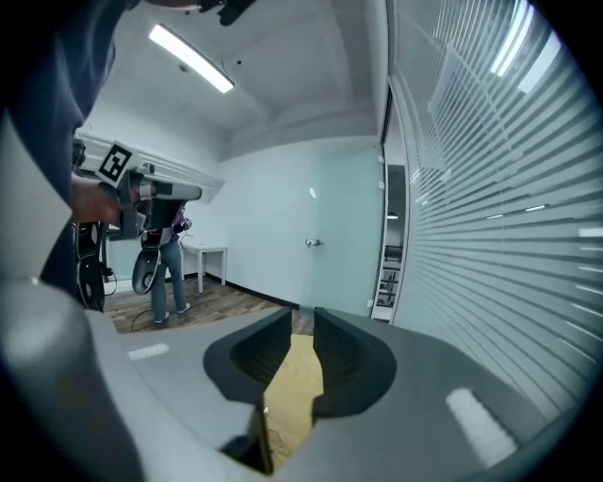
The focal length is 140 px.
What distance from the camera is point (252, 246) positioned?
2274 millimetres

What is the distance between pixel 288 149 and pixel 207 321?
2657mm

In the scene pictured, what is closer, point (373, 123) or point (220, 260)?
point (373, 123)

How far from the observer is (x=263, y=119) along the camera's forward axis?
85.71 inches

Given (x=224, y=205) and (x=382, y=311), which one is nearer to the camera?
(x=382, y=311)

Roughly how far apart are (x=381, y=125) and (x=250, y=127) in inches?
98.74

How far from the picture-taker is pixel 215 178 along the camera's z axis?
2.397 m

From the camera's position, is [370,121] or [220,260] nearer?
[370,121]

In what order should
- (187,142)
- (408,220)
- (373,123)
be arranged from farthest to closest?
(187,142) → (373,123) → (408,220)

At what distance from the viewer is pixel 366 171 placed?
1.557 m

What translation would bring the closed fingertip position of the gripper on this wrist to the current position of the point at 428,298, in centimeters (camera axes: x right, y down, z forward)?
(47.3, 16.3, 29.4)

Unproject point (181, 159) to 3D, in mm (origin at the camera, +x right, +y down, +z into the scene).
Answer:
(-2289, -1541, 2011)

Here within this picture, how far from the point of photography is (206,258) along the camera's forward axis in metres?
2.751

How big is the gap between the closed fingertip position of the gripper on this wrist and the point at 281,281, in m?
2.067

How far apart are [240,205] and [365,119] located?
95.24 inches

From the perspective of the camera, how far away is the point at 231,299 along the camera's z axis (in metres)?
2.043

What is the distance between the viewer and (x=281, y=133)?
210.3 cm

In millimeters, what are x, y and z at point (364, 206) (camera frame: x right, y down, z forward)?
(742, -401, 1588)

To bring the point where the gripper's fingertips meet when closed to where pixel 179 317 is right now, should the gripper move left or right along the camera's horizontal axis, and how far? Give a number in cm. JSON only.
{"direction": "left", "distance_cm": 150.4}

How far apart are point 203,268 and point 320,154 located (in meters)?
3.193

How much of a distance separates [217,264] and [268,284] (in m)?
1.285

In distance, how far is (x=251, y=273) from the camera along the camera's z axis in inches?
90.33

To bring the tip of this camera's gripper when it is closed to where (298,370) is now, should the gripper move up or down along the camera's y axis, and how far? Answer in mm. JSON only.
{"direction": "down", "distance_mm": 323}

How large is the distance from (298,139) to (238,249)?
2.085 m

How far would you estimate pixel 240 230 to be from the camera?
2.373 meters

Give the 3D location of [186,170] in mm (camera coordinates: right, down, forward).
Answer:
(-2024, -1220, 1942)

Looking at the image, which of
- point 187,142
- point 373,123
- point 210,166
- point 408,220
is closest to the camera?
point 408,220
